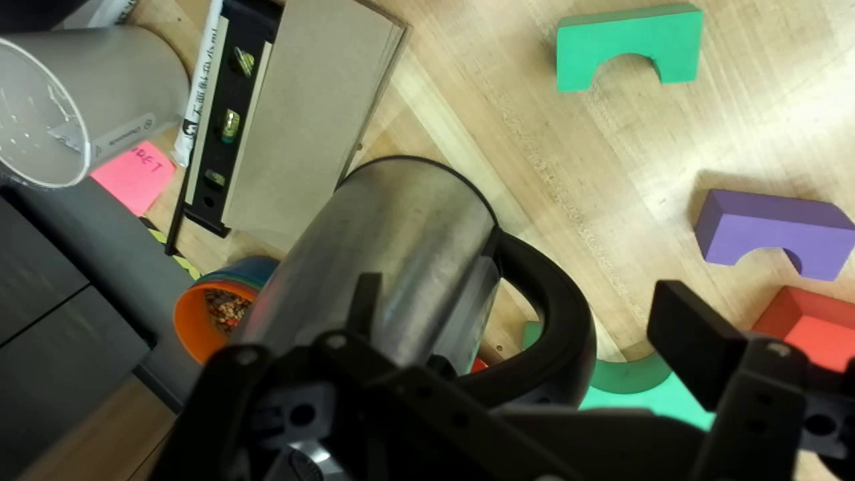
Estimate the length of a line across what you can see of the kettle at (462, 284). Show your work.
Physical size ≈ 18.8 cm
Edge pixels: (296, 243), (591, 316)
Apparent size = √((591 - 296)² + (316 - 243)²) = 304 px
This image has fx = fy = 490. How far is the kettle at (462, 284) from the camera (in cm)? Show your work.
Distance = focal length · physical size / apparent size = 490 · 18.8 / 304 = 30.3 cm
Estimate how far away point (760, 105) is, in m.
0.306
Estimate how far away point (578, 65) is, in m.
0.287
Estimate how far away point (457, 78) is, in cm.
34.6
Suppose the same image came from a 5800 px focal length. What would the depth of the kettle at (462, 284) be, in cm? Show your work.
Distance = focal length · physical size / apparent size = 5800 · 18.8 / 304 = 358.7 cm
